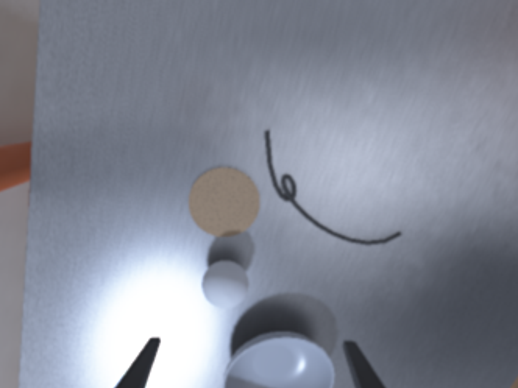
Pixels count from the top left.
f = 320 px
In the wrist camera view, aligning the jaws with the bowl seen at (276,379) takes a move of 0.04 m right and 0.32 m down.
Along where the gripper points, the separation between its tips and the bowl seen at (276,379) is 0.25 m.
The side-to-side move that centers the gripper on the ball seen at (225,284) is 0.03 m left.
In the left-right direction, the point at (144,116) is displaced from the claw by 0.13 m left.
